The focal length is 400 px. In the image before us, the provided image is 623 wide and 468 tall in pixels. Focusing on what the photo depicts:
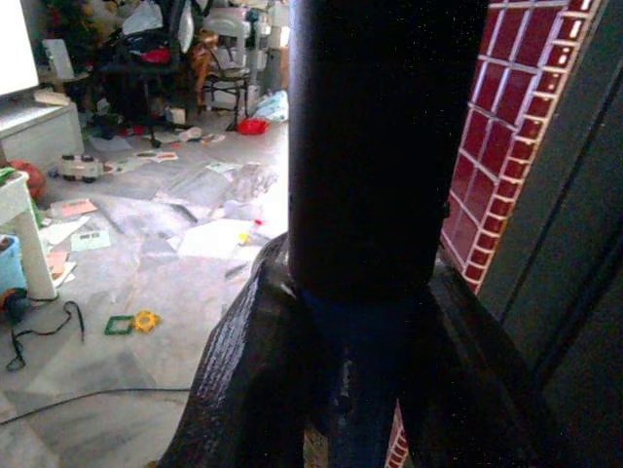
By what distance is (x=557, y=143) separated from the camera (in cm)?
33.5

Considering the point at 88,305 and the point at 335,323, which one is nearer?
the point at 335,323

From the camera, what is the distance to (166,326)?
3.704 feet

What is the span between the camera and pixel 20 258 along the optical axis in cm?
109.0

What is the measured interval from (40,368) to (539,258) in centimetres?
110.6

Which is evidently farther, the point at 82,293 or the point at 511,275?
the point at 82,293

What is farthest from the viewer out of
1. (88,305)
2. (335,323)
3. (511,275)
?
(88,305)

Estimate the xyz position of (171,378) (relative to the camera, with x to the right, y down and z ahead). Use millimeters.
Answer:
(-345, 367, 982)

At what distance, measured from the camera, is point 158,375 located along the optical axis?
98.7 cm

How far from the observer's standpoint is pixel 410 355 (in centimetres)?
7.0

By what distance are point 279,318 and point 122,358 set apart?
1.12 metres

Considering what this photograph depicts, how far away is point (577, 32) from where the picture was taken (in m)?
0.30

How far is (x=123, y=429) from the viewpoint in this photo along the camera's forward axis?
86.6 cm

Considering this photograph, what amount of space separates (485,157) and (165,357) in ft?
3.06

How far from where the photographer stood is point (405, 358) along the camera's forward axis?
71 mm

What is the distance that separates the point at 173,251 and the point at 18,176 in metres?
0.55

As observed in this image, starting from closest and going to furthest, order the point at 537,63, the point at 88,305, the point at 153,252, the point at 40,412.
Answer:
the point at 537,63 < the point at 40,412 < the point at 88,305 < the point at 153,252

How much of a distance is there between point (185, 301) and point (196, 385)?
1237 mm

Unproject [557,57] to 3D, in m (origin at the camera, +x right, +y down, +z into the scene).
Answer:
(0.196, -0.137, 0.316)

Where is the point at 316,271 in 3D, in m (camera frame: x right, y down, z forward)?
(0.001, 0.007, 0.063)

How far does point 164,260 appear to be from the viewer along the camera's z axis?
54.82 inches

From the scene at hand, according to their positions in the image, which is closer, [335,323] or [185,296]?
[335,323]

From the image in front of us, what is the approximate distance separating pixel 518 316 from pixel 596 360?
0.08 m
